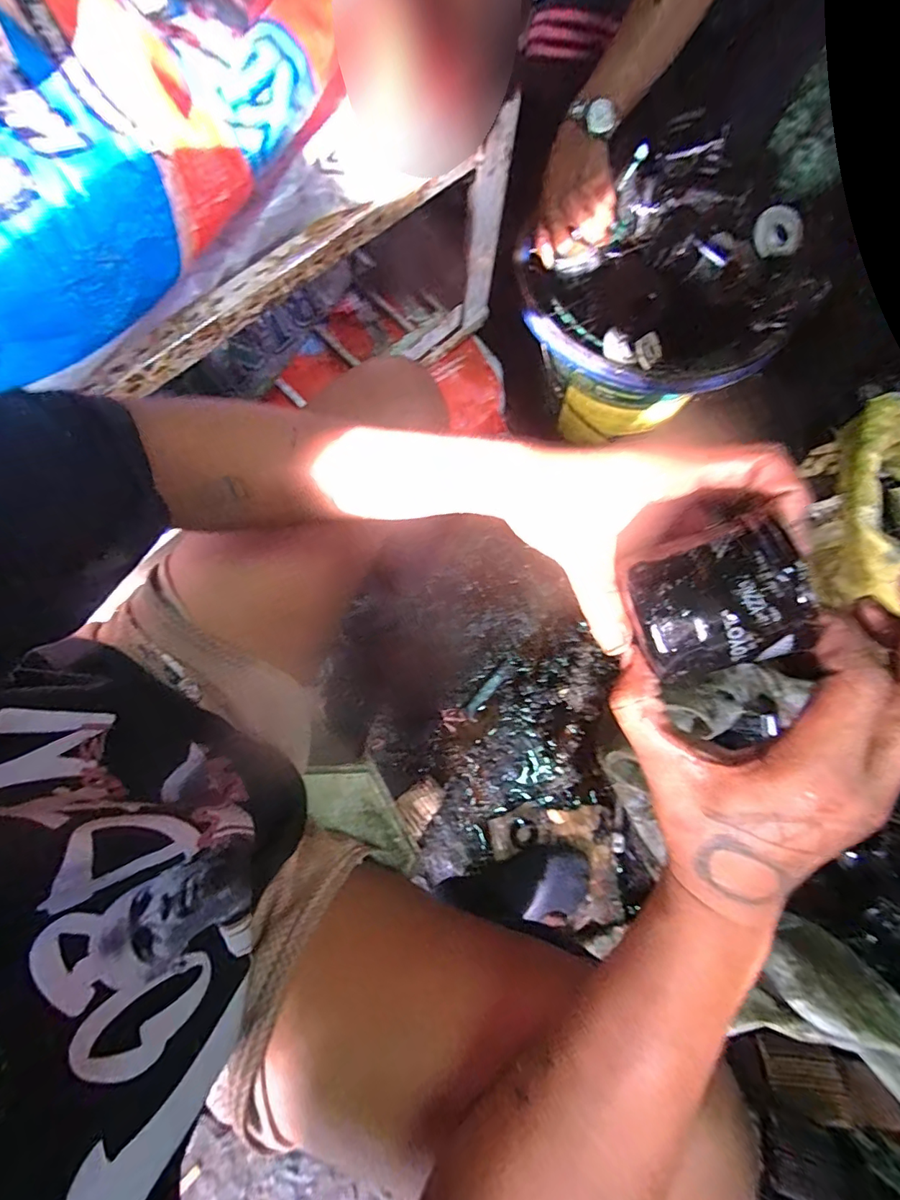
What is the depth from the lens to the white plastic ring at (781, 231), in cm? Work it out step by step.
Opposite edges: (777, 204), (777, 257)
Actual span parallel to the image plane: about 6.9 cm
Span in the image = 257 - 204 = 53 px
Focal length: about 490 px
Depth = focal length * actual span / span in the image = 490 * 6.9 / 53 = 63.8 cm
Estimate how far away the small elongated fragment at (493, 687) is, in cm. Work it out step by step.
Opposite edges: (516, 660), (465, 714)
Actual span parallel to the image plane: about 13.0 cm
Span in the image = sqrt((516 - 465)^2 + (714 - 660)^2) = 74 px
Depth = focal length * actual span / span in the image = 490 * 13.0 / 74 = 86.1 cm
